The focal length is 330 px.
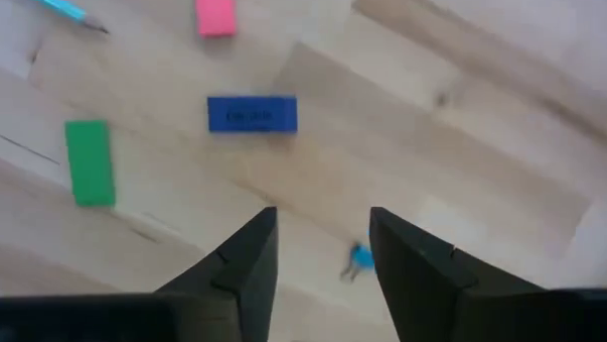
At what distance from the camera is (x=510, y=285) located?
0.062 m

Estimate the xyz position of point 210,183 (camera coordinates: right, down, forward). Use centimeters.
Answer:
(-5.6, 0.7, 19.5)

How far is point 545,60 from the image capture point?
0.641 feet

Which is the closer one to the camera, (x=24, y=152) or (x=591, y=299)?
(x=591, y=299)

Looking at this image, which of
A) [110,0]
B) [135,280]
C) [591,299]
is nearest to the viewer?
[591,299]

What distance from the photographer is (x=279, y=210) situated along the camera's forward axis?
200 mm

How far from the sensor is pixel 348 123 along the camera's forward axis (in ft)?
0.639

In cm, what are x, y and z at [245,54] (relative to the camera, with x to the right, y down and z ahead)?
(-3.4, -6.7, 18.6)

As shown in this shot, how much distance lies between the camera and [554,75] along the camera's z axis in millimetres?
197

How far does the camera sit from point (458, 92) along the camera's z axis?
19.5 cm

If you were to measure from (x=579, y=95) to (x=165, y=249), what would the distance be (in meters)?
0.272

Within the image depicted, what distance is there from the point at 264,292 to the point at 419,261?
0.120 feet

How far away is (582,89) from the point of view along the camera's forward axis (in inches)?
7.85

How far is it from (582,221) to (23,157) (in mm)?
348

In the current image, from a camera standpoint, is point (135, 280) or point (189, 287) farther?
point (135, 280)

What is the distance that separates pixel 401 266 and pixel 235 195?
13.2 centimetres

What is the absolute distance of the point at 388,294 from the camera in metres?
0.092
